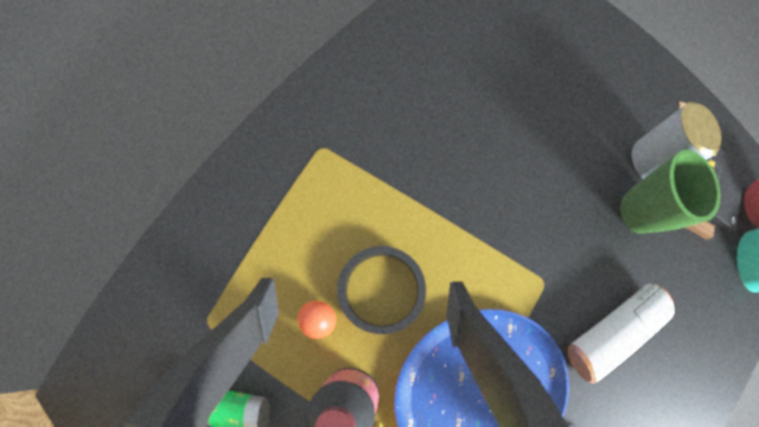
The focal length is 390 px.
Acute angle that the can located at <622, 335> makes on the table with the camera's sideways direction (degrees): 29 deg
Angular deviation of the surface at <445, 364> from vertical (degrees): 90 deg
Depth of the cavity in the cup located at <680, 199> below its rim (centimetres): 11 cm
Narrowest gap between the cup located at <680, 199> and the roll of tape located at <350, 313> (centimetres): 26 cm
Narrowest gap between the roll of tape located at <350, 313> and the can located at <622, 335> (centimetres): 17 cm
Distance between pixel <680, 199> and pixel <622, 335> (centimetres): 18 cm
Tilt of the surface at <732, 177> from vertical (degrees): 90 deg
